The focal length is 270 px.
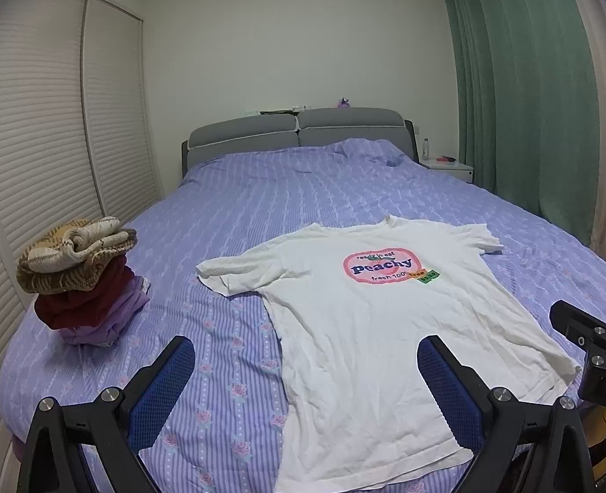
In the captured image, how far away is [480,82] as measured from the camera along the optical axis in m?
1.536

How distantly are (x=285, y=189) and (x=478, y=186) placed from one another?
1820mm

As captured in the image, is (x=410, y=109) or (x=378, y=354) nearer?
(x=378, y=354)

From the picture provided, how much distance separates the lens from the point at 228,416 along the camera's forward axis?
294mm

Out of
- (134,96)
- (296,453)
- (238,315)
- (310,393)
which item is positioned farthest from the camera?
(134,96)

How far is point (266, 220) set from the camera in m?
0.813

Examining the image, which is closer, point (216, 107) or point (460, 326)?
point (460, 326)

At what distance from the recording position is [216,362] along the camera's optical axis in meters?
0.371

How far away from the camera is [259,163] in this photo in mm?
1617

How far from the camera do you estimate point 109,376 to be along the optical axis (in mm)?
329

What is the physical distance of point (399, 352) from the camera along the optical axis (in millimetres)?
351

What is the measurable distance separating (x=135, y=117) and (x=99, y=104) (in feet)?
1.724

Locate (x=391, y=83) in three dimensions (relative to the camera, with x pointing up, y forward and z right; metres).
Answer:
(1.475, 2.010, 0.783)

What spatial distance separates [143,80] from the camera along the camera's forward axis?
6.124 feet

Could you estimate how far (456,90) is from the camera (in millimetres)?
1984

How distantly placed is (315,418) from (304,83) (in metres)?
2.377

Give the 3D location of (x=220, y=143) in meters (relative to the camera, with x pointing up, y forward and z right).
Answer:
(0.814, 1.937, -0.641)

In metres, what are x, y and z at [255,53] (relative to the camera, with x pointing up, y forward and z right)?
(1.690, 1.890, -0.420)

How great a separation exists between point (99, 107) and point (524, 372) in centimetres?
240.0

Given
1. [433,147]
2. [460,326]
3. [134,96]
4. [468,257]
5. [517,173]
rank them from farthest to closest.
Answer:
[433,147] > [134,96] > [517,173] > [468,257] > [460,326]

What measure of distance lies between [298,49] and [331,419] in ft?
8.247

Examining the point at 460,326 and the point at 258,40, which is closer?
the point at 460,326

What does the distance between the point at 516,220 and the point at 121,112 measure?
2.569m
